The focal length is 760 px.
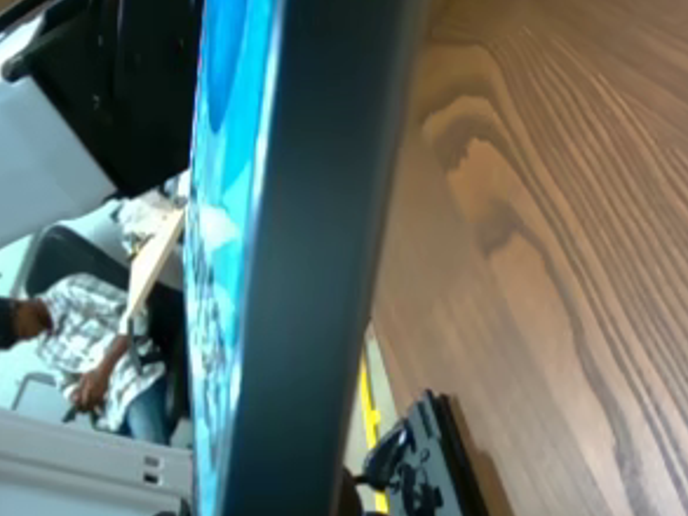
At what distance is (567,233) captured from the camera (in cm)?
52.7

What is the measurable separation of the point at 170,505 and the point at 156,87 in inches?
8.64

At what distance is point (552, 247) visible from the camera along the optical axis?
53.3 centimetres

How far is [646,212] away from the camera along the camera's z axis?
0.469 meters

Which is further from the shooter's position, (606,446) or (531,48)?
(531,48)

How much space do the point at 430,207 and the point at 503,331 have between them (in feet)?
0.600

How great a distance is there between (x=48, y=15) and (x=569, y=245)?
378 mm

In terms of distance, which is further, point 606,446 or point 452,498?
point 452,498

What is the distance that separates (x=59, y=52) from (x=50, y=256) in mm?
2396

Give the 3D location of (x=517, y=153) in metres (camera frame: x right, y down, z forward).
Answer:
(0.133, -0.081, 0.608)

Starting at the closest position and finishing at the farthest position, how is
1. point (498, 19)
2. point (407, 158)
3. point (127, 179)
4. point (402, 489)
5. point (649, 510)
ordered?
point (127, 179), point (649, 510), point (402, 489), point (498, 19), point (407, 158)

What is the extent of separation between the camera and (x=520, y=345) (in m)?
0.529

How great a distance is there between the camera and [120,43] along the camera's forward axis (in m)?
0.226

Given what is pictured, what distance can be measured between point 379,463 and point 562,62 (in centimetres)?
33.2

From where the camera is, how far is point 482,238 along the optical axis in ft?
2.006

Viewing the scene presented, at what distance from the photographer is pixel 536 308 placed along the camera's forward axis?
1.730 ft

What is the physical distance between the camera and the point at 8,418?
0.355 meters

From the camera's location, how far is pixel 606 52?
1.815ft

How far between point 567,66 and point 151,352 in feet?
6.967

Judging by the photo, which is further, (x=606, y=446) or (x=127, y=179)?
(x=606, y=446)

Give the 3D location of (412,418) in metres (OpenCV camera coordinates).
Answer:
(0.050, 0.120, 0.573)

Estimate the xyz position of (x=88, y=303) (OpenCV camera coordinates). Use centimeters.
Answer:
(-83.6, 14.9, 241.7)

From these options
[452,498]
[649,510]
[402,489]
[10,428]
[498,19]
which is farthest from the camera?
[498,19]
